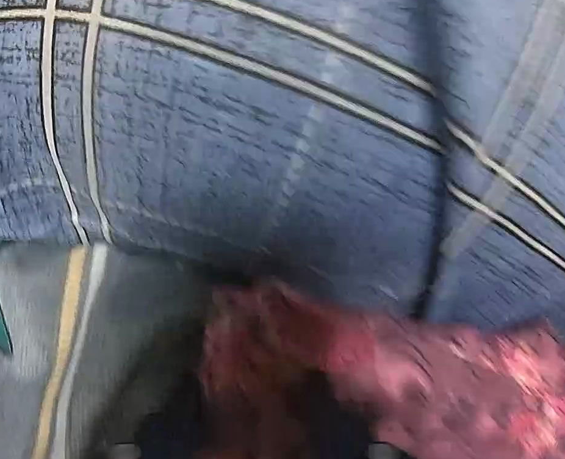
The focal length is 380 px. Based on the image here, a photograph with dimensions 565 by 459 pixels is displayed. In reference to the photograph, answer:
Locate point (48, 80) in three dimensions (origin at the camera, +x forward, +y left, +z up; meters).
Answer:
(0.094, 0.070, 0.049)

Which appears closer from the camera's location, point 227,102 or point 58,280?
point 227,102

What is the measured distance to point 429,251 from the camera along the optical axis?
13.4cm

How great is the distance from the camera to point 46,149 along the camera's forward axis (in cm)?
11.0

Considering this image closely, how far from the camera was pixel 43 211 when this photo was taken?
129 millimetres

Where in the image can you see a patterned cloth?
(485, 410)

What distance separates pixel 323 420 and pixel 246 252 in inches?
2.77

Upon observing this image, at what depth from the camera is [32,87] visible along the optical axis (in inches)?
3.71

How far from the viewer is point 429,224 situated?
0.415 feet

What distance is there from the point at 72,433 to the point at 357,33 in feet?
0.533

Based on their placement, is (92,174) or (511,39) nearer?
(511,39)

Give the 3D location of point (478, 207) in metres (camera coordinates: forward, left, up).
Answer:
(0.120, -0.068, 0.010)

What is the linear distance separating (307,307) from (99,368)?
0.287 feet

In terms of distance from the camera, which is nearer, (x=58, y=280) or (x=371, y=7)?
(x=371, y=7)

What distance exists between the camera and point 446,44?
8.8cm

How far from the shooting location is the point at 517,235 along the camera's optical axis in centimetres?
12.5

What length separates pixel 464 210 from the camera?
0.121m

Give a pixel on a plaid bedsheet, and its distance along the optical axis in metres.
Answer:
(271, 99), 0.102 metres
